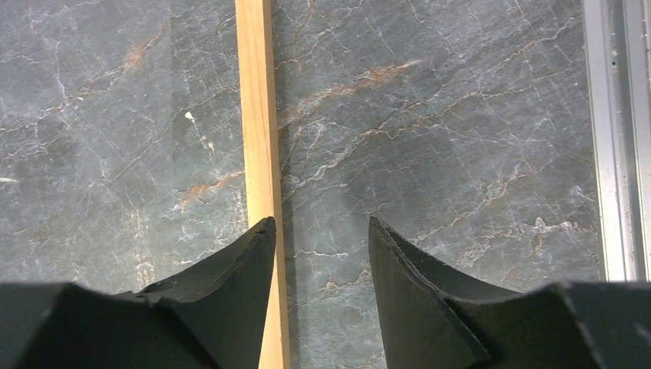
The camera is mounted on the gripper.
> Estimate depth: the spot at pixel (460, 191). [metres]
Approximately 0.189 m.
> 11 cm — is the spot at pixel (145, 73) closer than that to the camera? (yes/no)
No.
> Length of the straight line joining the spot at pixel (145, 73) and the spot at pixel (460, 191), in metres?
Approximately 0.215 m.
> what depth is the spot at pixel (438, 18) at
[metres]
Approximately 0.185 m.
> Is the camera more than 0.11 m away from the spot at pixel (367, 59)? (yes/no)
Yes.
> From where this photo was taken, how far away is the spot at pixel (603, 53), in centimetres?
Approximately 17.1 cm.
